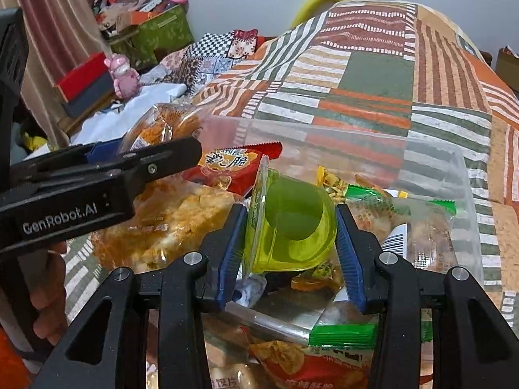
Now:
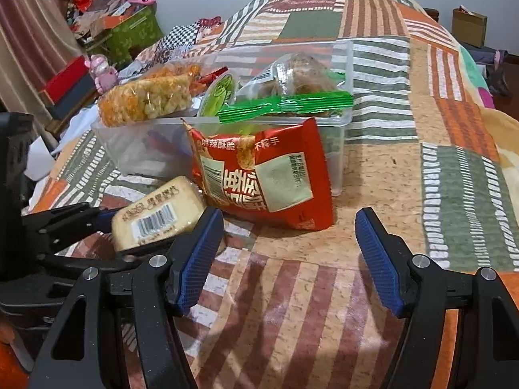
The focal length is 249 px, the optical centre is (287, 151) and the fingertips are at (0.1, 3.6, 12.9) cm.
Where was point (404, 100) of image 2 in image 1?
[489, 216]
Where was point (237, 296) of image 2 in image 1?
out of view
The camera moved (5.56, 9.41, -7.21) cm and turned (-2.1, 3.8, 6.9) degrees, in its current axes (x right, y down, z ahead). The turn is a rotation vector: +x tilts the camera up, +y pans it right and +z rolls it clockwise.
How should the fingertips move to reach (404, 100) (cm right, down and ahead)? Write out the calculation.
Same point in image 1: (489, 216)
Lens distortion: too large to triangulate
Depth by eye ≈ 26.4 cm
Right of the camera ≈ 13.7 cm
Down from the camera ≈ -6.0 cm
From the fingertips = (right, down, depth) − fingertips = (13.7, -6.0, 26.4) − (0.1, 3.6, 12.9) = (13.6, -9.6, 13.5) cm
Between the fingers? no
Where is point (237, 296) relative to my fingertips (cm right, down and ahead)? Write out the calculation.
Same point in image 1: out of view, so can't triangulate
Depth by eye ≈ 13.8 cm
Right of the camera ≈ -3.2 cm
Down from the camera ≈ 9.3 cm
From the fingertips = (right, down, depth) − fingertips = (-3.2, 9.3, 13.8) − (0.1, 3.6, 12.9) = (-3.3, 5.7, 0.9) cm
Between the fingers? no
